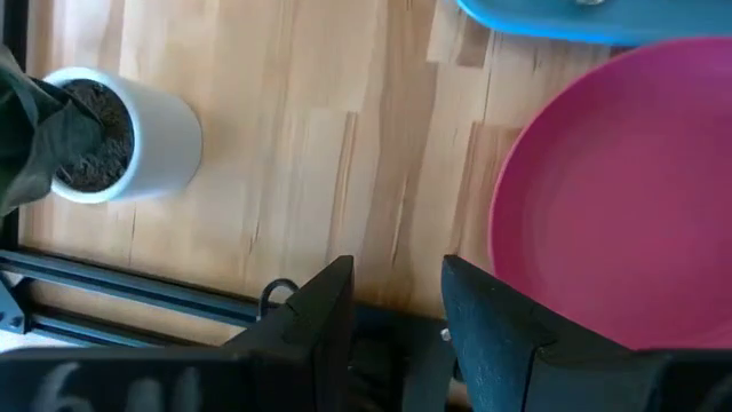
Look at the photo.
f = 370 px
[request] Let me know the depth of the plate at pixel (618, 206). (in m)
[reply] About 0.276 meters from the camera.
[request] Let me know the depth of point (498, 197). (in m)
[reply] About 0.257 meters from the camera.
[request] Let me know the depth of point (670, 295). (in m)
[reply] About 0.275 meters from the camera.
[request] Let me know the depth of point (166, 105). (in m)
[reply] About 0.288 meters from the camera.
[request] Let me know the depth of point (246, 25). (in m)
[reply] About 0.308 meters from the camera.
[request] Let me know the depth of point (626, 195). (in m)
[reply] About 0.275 meters from the camera.
